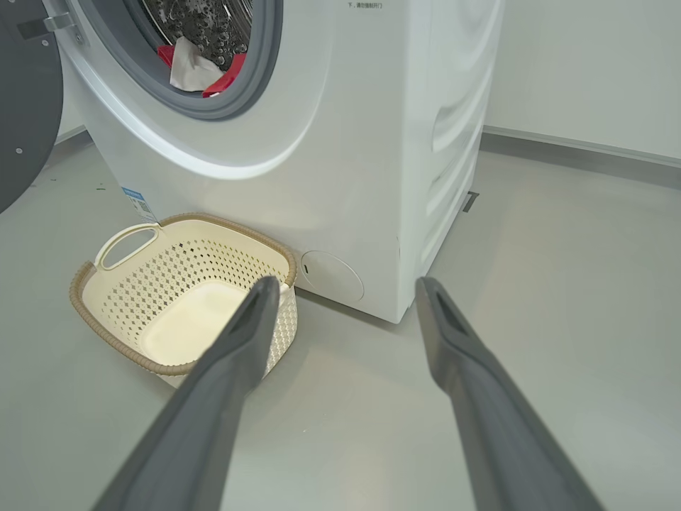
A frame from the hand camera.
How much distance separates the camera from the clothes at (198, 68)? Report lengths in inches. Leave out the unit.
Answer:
20.6
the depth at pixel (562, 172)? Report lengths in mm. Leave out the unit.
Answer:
891
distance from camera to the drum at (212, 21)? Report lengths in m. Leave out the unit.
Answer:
0.529
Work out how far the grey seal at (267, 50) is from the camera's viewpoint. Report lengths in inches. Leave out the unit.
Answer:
14.8
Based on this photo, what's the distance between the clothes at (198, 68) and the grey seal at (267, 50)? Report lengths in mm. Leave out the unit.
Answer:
207
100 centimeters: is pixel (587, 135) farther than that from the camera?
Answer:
no
